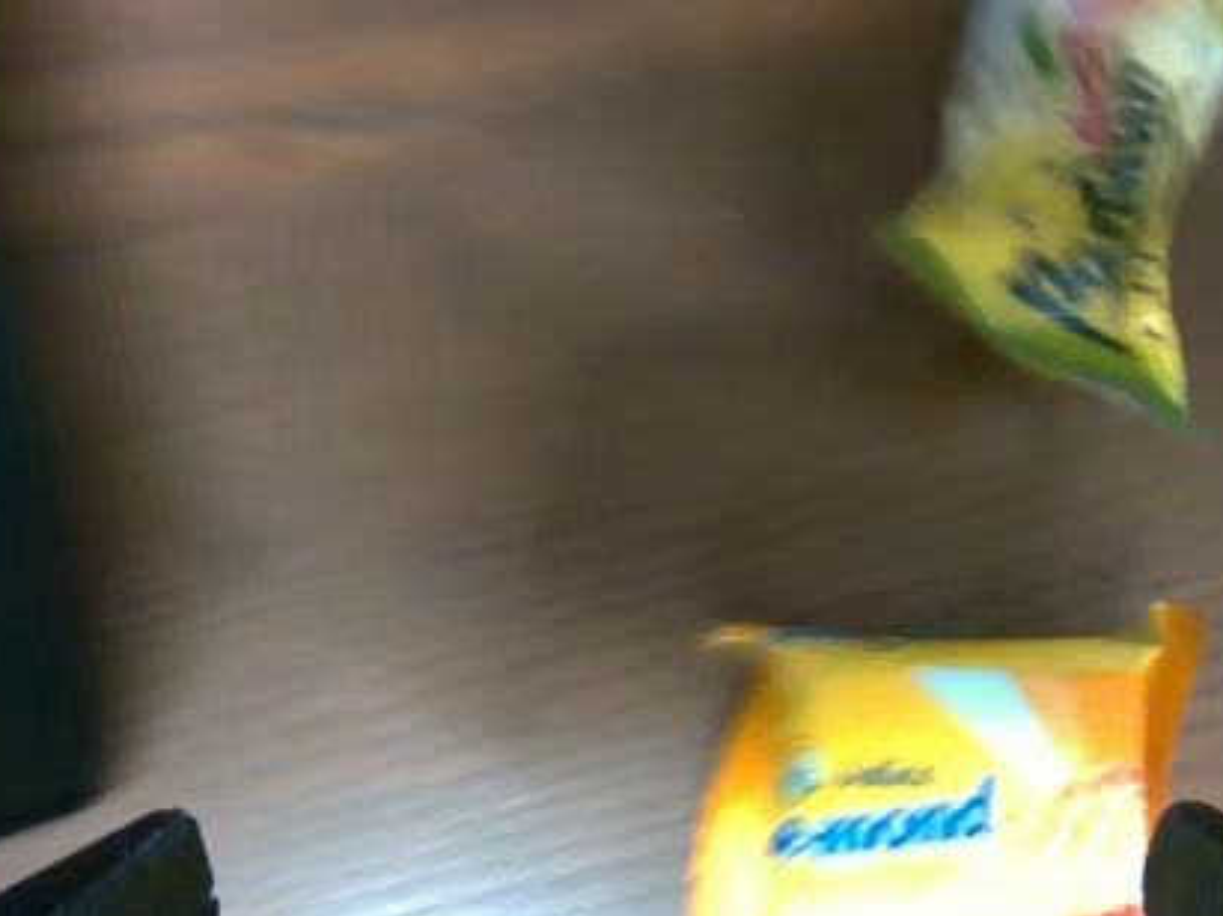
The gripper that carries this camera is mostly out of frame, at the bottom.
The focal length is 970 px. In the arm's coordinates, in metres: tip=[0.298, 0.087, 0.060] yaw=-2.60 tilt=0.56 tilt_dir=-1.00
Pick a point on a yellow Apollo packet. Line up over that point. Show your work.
Yellow Apollo packet: pixel (941, 792)
Where the gripper would land: (670, 787)
Gap right in the picture ≈ 0.040 m
Gap up in the picture ≈ 0.003 m
Picture right, in the arm's axes = (cos(yaw), sin(yaw)) = (cos(-2.60), sin(-2.60)) = (-0.857, -0.516)
Picture up, in the arm's axes = (-sin(yaw), cos(yaw)) = (0.516, -0.857)
Move = gap right × picture right + gap up × picture up = 0.040 × (-0.857, -0.516) + 0.003 × (0.516, -0.857) = (-0.033, -0.023) m
New position = tip + move = (0.298, 0.087) + (-0.033, -0.023) = (0.265, 0.064) m
Length of the move = √((-0.033)² + (-0.023)²) = 0.040 m
Lined up before the move (within 0.02 m)? 0.040 ≥ 0.02, so no
